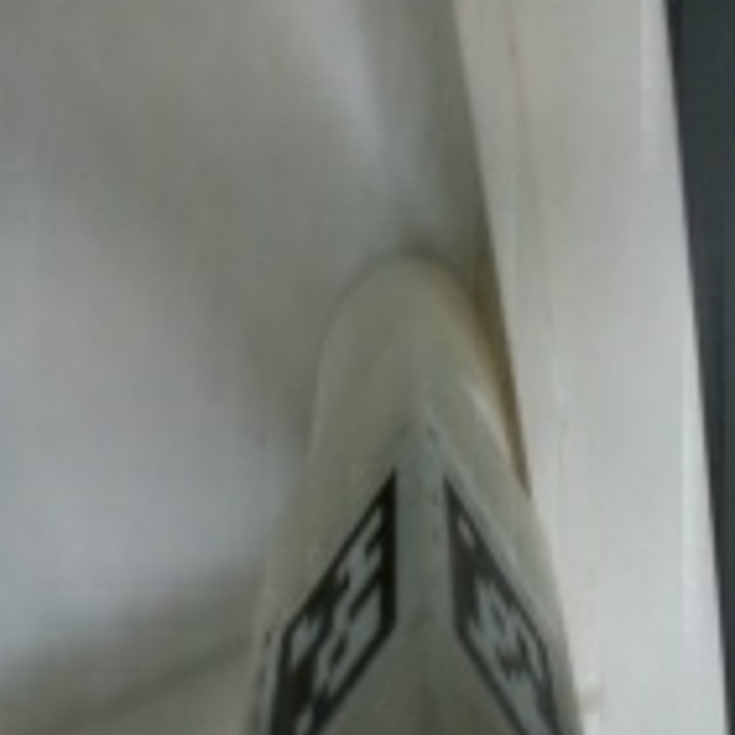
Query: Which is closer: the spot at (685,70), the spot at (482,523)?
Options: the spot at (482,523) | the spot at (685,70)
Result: the spot at (482,523)
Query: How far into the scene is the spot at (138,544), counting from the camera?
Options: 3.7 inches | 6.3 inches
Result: 6.3 inches
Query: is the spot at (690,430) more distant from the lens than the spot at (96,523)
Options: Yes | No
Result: No
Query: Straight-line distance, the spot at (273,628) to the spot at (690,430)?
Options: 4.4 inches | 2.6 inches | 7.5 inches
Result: 2.6 inches
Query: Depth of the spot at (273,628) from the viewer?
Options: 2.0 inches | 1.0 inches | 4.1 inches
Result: 4.1 inches
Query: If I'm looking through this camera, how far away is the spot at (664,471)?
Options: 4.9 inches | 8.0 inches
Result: 4.9 inches
